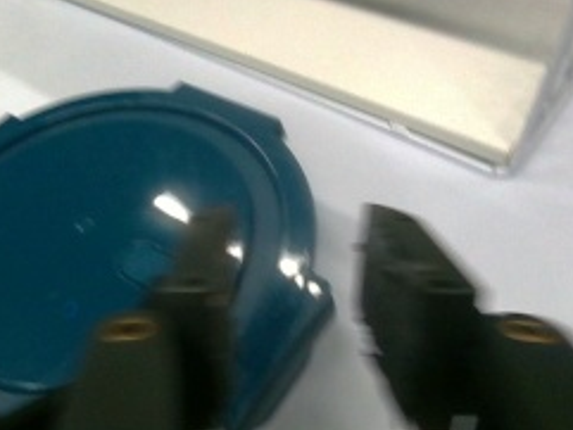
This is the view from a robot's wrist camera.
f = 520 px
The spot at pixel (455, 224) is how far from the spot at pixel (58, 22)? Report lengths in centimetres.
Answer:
~32.2 cm.
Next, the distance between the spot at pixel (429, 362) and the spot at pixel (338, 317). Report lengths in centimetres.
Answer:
~13.7 cm.
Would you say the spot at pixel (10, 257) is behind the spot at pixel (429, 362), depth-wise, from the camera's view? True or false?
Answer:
True.
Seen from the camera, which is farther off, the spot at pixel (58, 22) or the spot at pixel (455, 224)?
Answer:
The spot at pixel (58, 22).
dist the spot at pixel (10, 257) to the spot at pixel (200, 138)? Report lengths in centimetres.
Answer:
~8.1 cm.
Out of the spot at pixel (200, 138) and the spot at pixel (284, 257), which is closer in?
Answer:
The spot at pixel (284, 257).
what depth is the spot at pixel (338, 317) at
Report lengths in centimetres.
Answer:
~21.5 cm.
